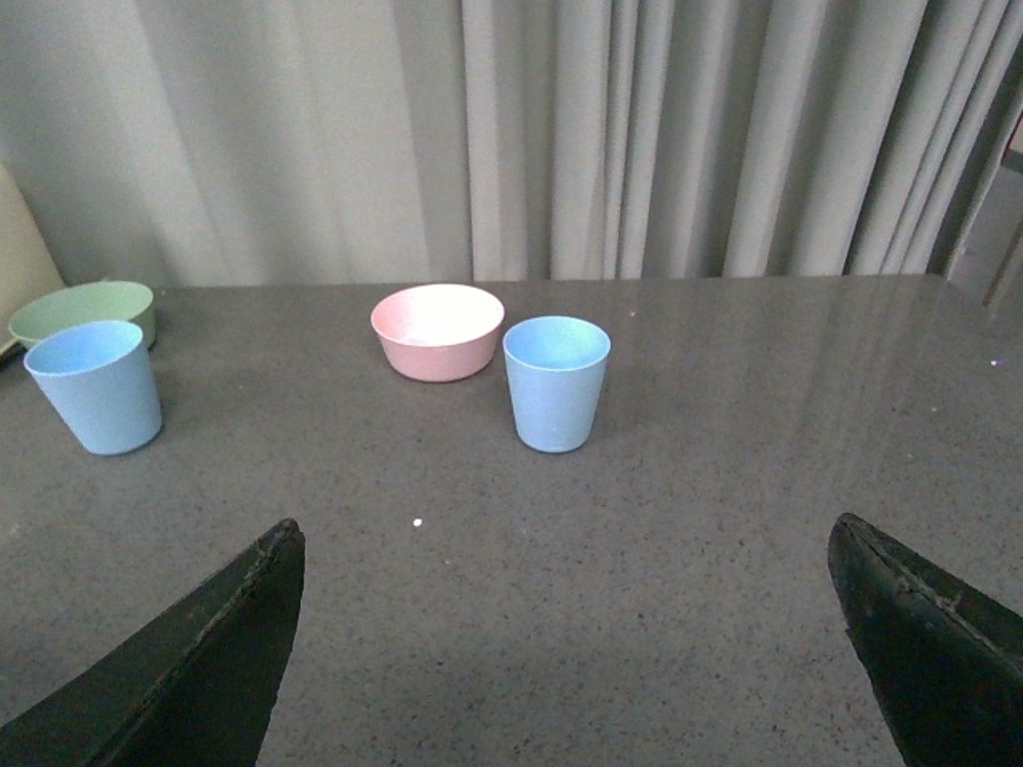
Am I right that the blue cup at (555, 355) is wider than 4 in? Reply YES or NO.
NO
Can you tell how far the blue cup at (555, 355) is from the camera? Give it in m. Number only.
0.494
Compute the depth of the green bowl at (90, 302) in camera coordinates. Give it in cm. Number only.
63.3
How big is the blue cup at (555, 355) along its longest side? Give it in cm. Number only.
10.3
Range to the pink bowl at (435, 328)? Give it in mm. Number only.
625
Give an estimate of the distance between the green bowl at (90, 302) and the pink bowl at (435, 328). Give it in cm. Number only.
35.0
